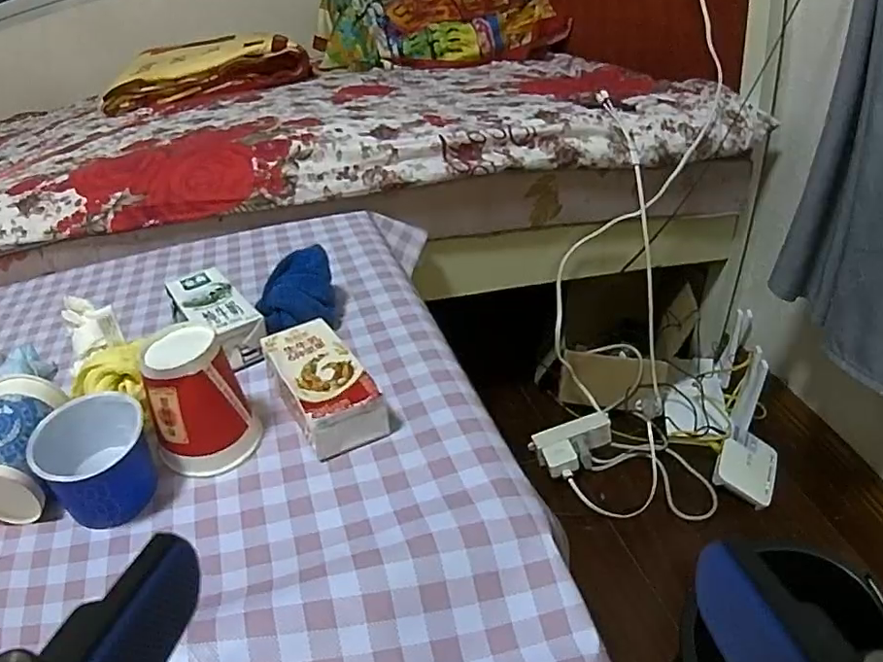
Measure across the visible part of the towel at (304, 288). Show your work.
Actual span ≈ 6.1 cm
Edge pixels: (260, 296), (332, 284)
Span in pixels = √((332 − 260)² + (296 − 284)²) = 73 px
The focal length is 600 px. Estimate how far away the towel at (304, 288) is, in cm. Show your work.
Distance from the camera = focal length × actual span / span in pixels = 600 × 6.1 / 73 = 50.1 cm
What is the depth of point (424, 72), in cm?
128.1
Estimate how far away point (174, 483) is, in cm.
35.3
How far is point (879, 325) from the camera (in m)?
0.595
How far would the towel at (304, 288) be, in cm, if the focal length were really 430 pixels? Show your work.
Distance from the camera = focal length × actual span / span in pixels = 430 × 6.1 / 73 = 35.9 cm
